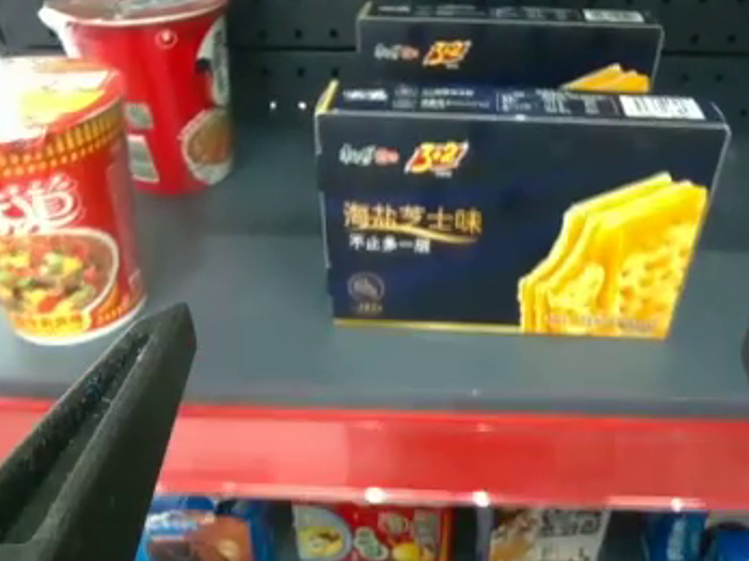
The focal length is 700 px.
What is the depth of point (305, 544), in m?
0.632
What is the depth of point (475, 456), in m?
0.271
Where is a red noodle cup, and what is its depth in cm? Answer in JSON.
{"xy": [20, 158], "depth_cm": 24.3}
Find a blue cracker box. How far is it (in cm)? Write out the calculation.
Position in the image: (514, 197)
Endpoints: (323, 202), (702, 218)
Apparent size = √((702 − 323)² + (218 − 202)²) = 379 px
Real size ≈ 14.4 cm
Distance from the camera = focal length × real size ÷ apparent size = 700 × 14.4 ÷ 379 = 26.6 cm
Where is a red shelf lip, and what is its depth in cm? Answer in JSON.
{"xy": [659, 462], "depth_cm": 27.3}
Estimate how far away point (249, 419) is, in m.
0.270
